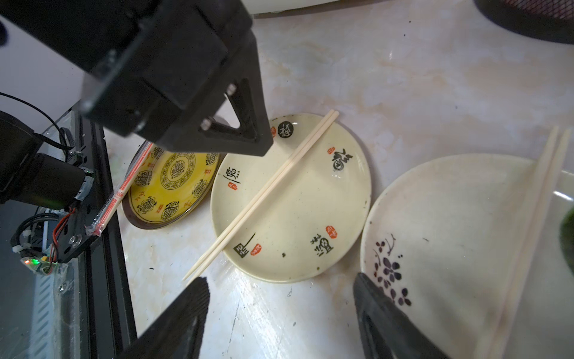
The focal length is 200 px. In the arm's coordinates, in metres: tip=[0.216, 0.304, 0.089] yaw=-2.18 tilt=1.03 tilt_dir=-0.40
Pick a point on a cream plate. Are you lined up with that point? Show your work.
Cream plate: pixel (303, 228)
Where the gripper would land if lowered vertically: (312, 293)
Offset right in the image ~ -0.003 m
Offset up in the image ~ 0.047 m
Image right, in the arm's axes = (cos(yaw), sin(yaw)) = (cos(-2.18), sin(-2.18)) = (-0.572, -0.820)
Image up, in the arm's axes = (-sin(yaw), cos(yaw)) = (0.820, -0.572)
Move = offset right * image right + offset up * image up = -0.003 * (-0.572, -0.820) + 0.047 * (0.820, -0.572) = (0.040, -0.024) m
Goal = tip + move = (0.216, 0.304) + (0.040, -0.024) = (0.256, 0.280) m
Length of the move = sqrt(0.040**2 + (-0.024)**2) = 0.047 m
Lined up (within 0.02 m)? 0.047 >= 0.02, so no
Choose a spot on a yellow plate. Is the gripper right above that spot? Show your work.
Yellow plate: pixel (170, 187)
Where the gripper would land if lowered vertically: (312, 293)
Offset right in the image ~ -0.172 m
Offset up in the image ~ 0.109 m
Image right, in the arm's axes = (cos(yaw), sin(yaw)) = (cos(-2.18), sin(-2.18)) = (-0.572, -0.820)
Image up, in the arm's axes = (-sin(yaw), cos(yaw)) = (0.820, -0.572)
Move = offset right * image right + offset up * image up = -0.172 * (-0.572, -0.820) + 0.109 * (0.820, -0.572) = (0.188, 0.079) m
Goal = tip + move = (0.216, 0.304) + (0.188, 0.079) = (0.404, 0.383) m
Length of the move = sqrt(0.188**2 + 0.079**2) = 0.204 m
Lined up (within 0.02 m)? 0.204 >= 0.02, so no
